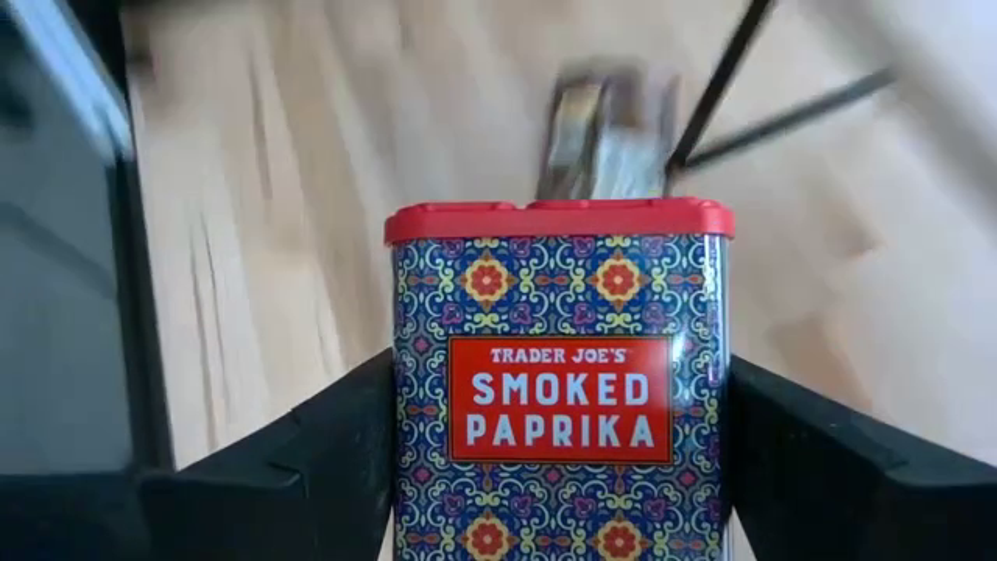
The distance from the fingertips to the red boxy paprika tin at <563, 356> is 2.9 cm.
